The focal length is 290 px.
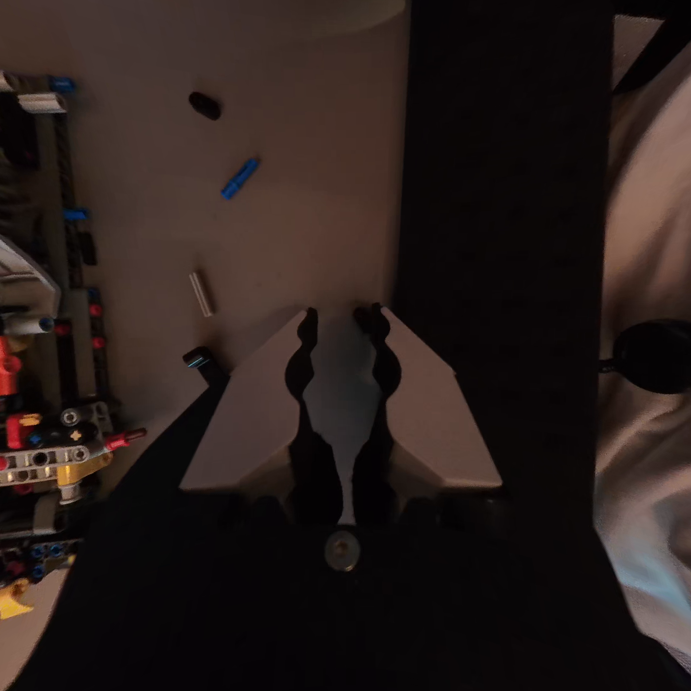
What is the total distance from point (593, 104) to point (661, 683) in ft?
0.665

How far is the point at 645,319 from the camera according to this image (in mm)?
137

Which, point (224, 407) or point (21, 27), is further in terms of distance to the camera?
point (21, 27)

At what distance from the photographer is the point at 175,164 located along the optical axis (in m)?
0.152

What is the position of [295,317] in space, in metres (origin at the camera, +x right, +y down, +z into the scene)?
(-0.022, -0.012, 0.126)

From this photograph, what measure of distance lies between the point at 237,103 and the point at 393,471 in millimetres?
189

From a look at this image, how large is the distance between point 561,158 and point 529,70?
1.73 inches

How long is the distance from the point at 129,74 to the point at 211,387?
0.583 ft

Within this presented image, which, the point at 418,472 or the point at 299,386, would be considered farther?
the point at 299,386

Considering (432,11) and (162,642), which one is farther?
(432,11)

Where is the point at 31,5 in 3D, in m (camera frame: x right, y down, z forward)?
(-0.158, -0.171, 0.149)

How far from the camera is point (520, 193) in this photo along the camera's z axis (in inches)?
5.41

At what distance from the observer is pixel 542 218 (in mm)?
138

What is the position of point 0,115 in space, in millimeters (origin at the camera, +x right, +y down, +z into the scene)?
(-155, -103, 132)

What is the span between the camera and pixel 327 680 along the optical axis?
0.037 metres

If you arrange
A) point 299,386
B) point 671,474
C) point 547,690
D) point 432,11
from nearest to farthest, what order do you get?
point 547,690 → point 299,386 → point 671,474 → point 432,11

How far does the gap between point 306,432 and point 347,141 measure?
0.152 m

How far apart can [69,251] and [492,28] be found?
0.227 m

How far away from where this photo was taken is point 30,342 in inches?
5.36

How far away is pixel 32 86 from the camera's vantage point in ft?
0.465

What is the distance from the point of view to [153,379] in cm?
15.0

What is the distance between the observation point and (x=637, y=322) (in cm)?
13.9

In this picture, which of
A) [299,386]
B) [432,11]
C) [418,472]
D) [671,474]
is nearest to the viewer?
[418,472]
